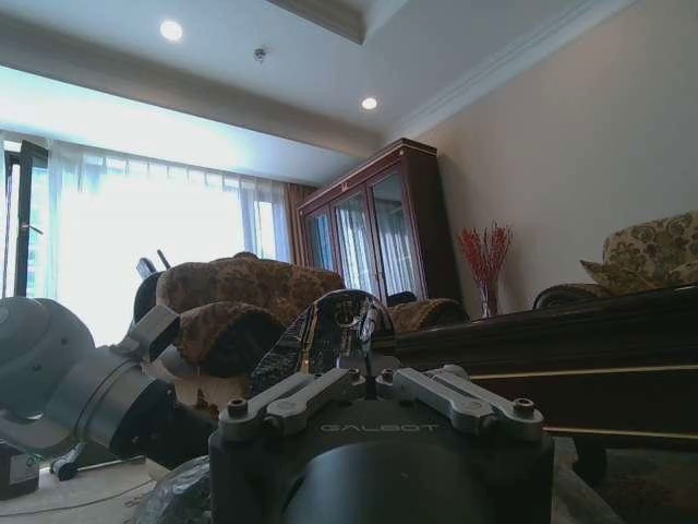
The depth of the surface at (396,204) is 137 inches.
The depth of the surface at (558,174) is 111 inches.
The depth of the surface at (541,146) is 115 inches.
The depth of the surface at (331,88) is 133 inches.
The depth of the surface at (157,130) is 130 inches.
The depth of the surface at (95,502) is 68 inches.
